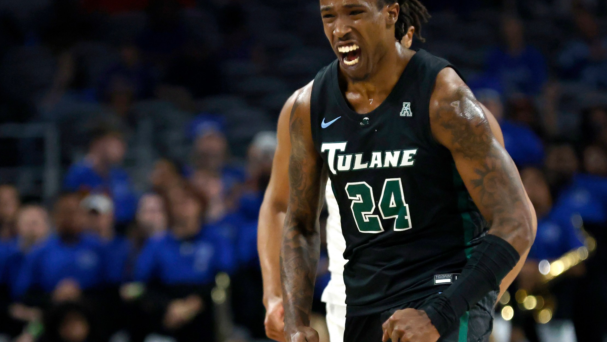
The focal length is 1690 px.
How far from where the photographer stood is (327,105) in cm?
597

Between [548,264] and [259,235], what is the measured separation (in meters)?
5.90

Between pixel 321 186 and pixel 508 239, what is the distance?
1293 mm

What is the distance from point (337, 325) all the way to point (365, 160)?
1410 millimetres

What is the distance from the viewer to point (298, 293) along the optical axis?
6.04m

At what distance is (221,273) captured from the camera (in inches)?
546

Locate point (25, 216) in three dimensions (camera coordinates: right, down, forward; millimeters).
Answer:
(-2413, 394, 14645)

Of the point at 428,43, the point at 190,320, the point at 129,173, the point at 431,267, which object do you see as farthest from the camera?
the point at 428,43

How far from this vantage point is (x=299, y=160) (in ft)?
20.2

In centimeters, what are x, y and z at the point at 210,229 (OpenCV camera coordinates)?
(-77, 49, 1399)

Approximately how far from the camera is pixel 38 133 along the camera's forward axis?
17.3 meters

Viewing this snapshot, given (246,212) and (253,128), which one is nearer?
(246,212)

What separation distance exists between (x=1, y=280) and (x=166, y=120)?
178 inches

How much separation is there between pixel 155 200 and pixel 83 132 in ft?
14.1

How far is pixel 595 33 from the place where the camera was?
18351mm

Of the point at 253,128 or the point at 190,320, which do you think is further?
the point at 253,128

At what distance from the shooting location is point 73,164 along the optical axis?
17222 millimetres

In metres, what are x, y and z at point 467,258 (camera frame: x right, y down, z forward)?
(0.55, 0.29, 5.63)

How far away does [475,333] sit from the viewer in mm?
5505

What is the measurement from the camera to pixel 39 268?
46.6 ft

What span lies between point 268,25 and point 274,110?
10.6 ft

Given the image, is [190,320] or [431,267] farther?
[190,320]

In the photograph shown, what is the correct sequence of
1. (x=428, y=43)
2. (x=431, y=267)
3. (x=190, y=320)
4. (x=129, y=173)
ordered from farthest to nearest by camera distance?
(x=428, y=43) → (x=129, y=173) → (x=190, y=320) → (x=431, y=267)
